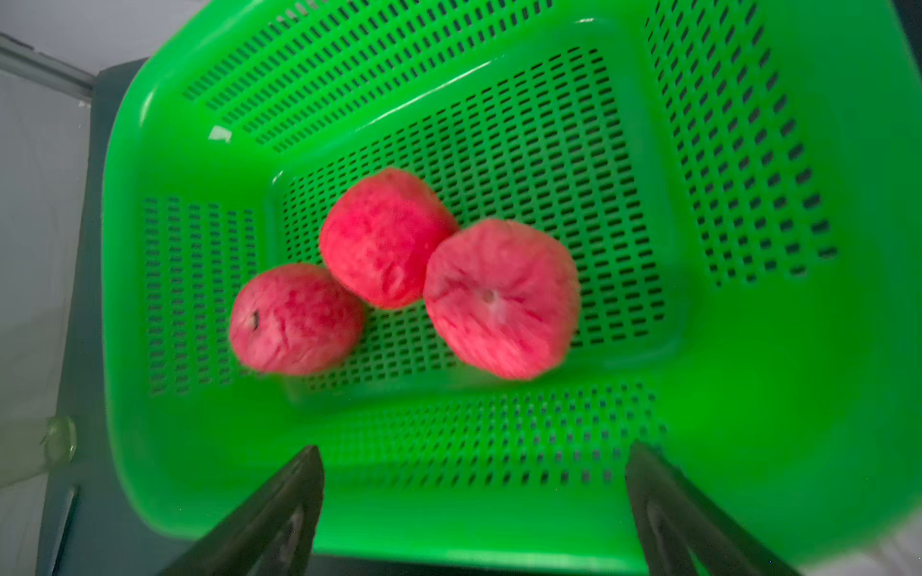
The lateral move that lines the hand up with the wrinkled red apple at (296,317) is 97 millimeters left.
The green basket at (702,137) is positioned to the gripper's right.
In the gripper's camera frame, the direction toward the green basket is up.
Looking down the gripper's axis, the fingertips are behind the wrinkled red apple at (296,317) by 92 millimeters.
